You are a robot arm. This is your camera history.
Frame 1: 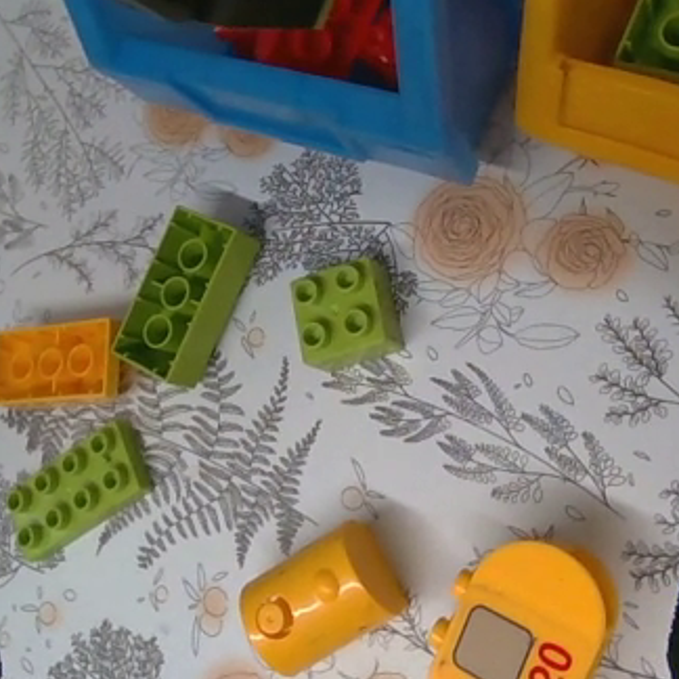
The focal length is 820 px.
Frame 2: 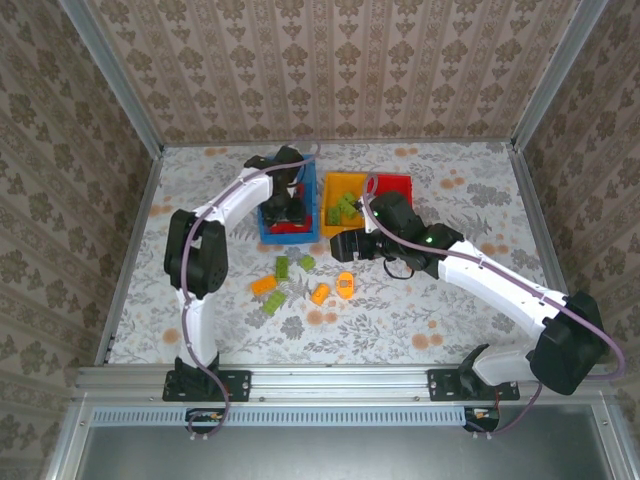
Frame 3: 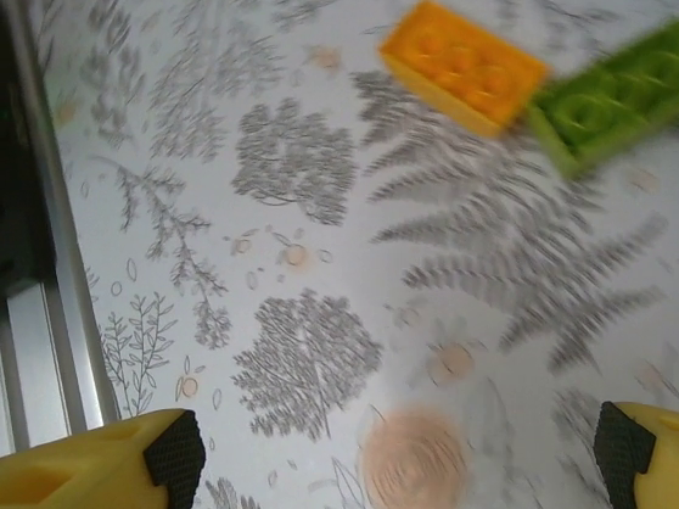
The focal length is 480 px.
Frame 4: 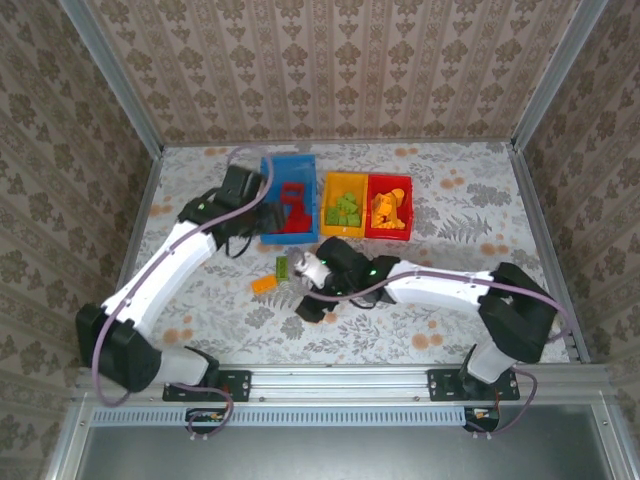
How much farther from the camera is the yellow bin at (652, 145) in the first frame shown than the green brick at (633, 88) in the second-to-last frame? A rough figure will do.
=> 65 millimetres.
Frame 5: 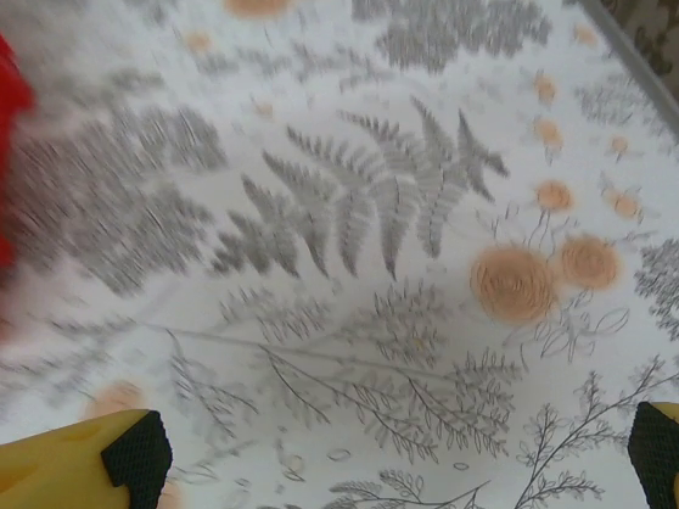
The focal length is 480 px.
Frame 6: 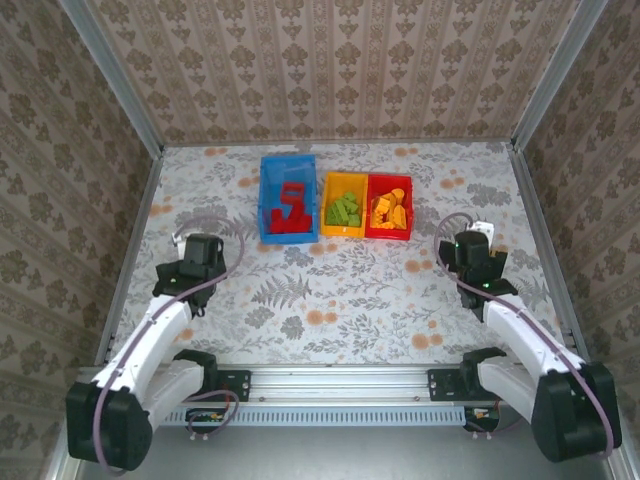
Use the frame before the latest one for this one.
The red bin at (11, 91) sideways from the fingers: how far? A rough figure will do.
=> Left: 187 millimetres.
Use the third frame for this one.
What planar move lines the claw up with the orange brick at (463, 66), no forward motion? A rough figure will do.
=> Right: 28 millimetres; up: 57 millimetres.
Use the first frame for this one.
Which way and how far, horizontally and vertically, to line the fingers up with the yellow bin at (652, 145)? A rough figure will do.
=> Right: 96 millimetres; up: 15 millimetres.
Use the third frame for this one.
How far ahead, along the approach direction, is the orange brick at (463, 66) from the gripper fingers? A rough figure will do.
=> Approx. 131 millimetres.
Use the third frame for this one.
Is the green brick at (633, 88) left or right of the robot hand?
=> Right.
